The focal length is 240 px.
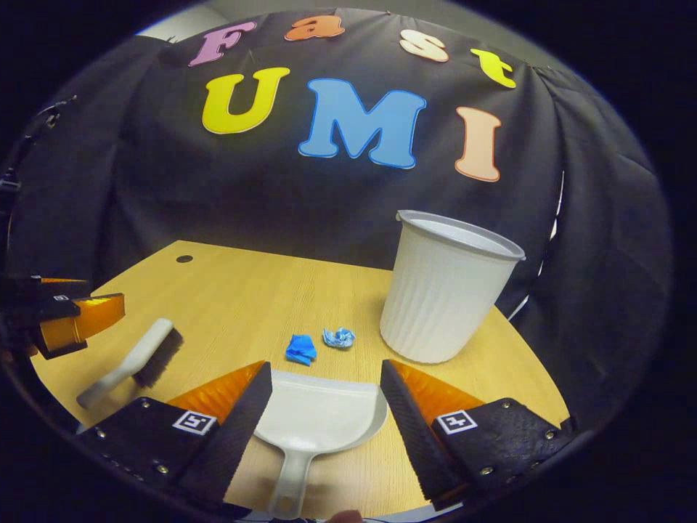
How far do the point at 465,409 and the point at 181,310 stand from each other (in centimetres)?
48.5

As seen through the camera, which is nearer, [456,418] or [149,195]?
[456,418]

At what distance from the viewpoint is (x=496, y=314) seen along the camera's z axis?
22.00 inches

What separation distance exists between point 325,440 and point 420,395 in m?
0.207

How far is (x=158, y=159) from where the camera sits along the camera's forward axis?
18.43 inches

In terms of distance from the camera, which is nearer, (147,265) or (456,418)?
(456,418)

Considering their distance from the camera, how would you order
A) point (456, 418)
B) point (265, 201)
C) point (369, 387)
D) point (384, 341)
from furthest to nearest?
1. point (265, 201)
2. point (384, 341)
3. point (369, 387)
4. point (456, 418)

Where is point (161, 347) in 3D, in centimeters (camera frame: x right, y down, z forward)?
(-30.9, 16.3, 26.7)

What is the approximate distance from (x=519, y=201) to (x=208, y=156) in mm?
936

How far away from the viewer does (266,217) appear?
24.37 inches

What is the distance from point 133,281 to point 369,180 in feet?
2.248

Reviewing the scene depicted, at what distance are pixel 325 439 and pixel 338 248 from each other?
551mm

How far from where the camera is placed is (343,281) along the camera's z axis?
0.606m

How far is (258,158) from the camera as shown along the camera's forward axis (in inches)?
20.89

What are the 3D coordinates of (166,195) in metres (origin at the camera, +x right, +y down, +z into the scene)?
(-0.564, -0.246, 0.535)

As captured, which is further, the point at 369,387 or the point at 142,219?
the point at 142,219

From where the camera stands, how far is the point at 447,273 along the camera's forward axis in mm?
280

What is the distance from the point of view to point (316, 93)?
0.439m

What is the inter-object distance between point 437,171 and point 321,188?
12.39 inches

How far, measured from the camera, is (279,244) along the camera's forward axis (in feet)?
2.181

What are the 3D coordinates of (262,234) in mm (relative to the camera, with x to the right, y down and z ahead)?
(-252, -90, 647)

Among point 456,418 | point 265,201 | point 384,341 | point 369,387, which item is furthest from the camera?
point 265,201

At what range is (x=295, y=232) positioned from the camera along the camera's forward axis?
25.35 inches
